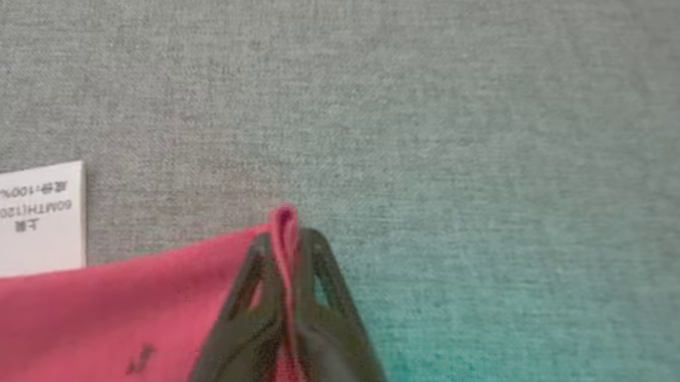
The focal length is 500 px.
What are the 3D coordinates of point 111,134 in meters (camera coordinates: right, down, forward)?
(-0.055, -0.014, 0.116)

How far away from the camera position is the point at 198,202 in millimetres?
110

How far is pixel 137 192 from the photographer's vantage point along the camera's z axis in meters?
0.110

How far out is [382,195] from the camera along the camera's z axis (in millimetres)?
115

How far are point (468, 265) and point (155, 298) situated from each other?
6.7 cm

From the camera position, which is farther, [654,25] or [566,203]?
[654,25]

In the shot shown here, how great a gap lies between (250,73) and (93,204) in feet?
0.165

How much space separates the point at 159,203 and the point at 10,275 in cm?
3.5

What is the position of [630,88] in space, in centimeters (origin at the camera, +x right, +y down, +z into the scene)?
(7.2, -2.5, 13.2)

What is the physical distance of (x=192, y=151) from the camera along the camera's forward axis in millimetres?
115

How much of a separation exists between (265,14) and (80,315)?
0.089 metres

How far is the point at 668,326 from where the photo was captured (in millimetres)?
108

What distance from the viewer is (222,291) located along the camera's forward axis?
0.100m

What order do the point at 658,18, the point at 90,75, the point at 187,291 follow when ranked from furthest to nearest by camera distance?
the point at 658,18
the point at 90,75
the point at 187,291

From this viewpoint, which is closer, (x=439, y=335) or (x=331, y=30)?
(x=439, y=335)

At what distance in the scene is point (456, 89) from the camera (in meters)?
0.128

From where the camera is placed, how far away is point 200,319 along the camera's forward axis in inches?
3.85
